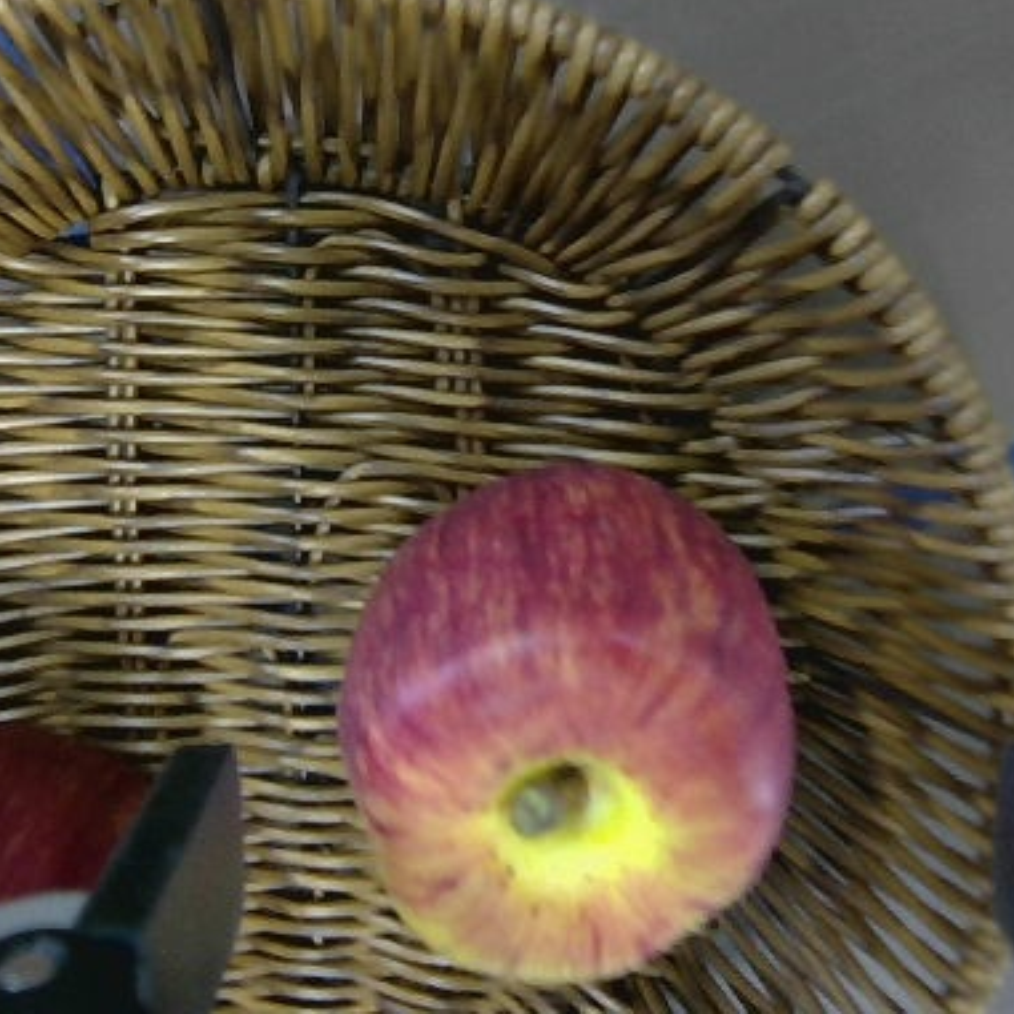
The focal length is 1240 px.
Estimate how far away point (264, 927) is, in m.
0.256
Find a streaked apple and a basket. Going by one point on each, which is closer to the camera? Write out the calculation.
Streaked apple: pixel (568, 722), depth: about 17.2 cm
Basket: pixel (89, 315), depth: about 22.6 cm
Compare the depths: 17.2 < 22.6
Closer: streaked apple
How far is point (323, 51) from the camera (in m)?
0.190
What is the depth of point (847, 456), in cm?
20.8
